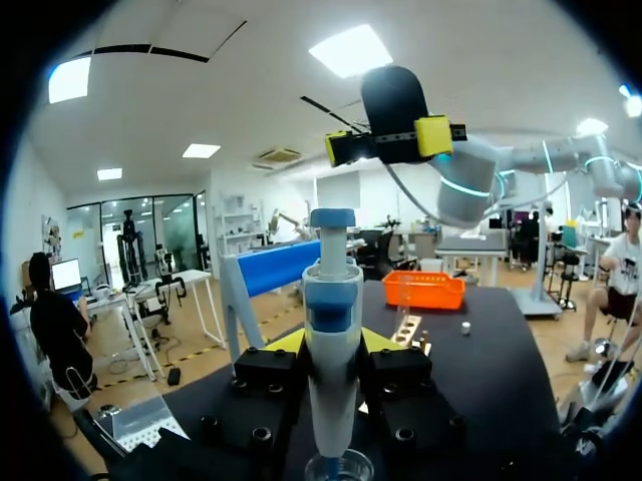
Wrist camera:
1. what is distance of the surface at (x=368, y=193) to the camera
It's 577.3 centimeters away.
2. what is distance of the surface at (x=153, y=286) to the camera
It's 123.1 centimeters away.
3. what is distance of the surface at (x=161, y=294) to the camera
It's 120.1 centimeters away.
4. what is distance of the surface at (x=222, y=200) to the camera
It's 445.3 centimeters away.
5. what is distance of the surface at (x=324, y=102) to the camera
It's 225.2 centimeters away.
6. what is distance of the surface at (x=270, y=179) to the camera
It's 557.4 centimeters away.
